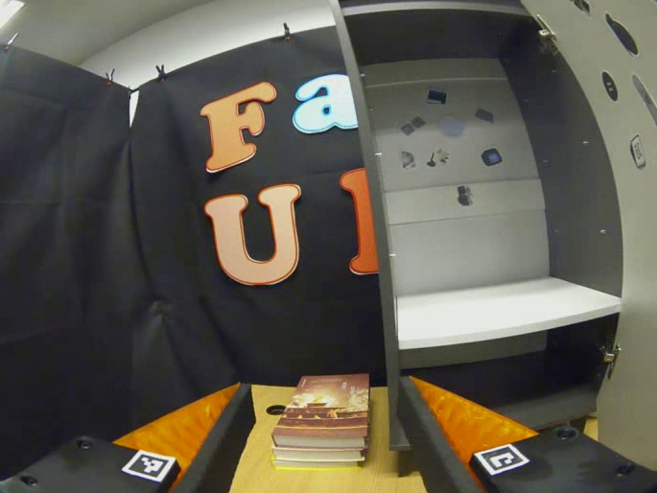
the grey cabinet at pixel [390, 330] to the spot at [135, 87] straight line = 147 cm
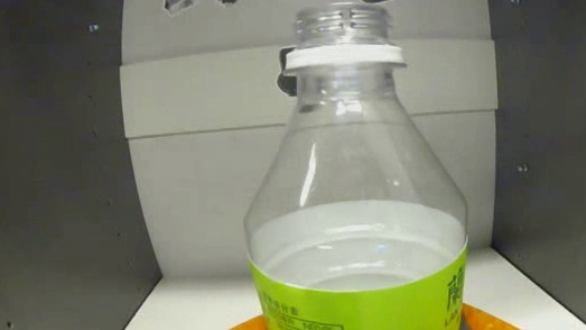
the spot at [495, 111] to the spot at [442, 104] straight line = 6 cm
